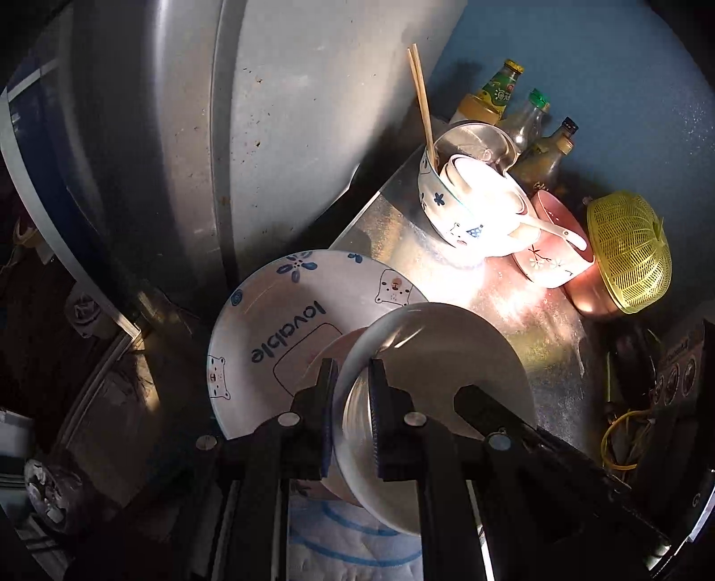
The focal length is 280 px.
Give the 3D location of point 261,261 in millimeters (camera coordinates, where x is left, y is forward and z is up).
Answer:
(104, 283, 39)

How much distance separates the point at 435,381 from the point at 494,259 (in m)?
0.317

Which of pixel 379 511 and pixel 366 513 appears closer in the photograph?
pixel 379 511

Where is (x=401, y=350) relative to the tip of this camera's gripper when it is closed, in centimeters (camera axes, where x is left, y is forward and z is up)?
(-2.4, 1.5, 0.6)

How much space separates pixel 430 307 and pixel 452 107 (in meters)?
0.524

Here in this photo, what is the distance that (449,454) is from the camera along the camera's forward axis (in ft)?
0.204

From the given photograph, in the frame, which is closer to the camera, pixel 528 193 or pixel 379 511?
pixel 379 511

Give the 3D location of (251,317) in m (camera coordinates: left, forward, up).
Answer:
(0.076, 0.188, -0.015)

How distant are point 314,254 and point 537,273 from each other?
1.182 feet

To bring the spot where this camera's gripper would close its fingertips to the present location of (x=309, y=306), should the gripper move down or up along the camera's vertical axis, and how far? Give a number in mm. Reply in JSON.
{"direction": "up", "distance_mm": 27}

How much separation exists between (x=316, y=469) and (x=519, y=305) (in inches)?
15.44

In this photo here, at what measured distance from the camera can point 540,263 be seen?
0.354 m

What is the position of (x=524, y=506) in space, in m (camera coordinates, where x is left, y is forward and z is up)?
(-0.040, 0.042, -0.050)

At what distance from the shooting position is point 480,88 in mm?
382

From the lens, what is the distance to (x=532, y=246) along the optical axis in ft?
1.163

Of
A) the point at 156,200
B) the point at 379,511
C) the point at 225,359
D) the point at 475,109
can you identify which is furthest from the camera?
the point at 475,109

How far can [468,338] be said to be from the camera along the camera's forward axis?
0.467ft

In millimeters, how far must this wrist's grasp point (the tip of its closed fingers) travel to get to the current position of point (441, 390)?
53

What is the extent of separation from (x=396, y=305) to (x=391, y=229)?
14.3 cm

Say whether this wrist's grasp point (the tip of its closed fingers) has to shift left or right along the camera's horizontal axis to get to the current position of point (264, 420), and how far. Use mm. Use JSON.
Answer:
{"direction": "left", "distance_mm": 63}

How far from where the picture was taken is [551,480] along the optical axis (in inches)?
1.91

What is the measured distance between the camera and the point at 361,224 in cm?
33.1

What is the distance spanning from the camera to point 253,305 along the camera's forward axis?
187 mm

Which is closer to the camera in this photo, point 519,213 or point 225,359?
point 225,359

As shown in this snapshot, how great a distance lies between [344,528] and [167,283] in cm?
26.5

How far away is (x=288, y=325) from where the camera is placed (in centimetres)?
20.5

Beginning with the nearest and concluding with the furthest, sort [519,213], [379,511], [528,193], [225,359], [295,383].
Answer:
[379,511] → [225,359] → [295,383] → [519,213] → [528,193]
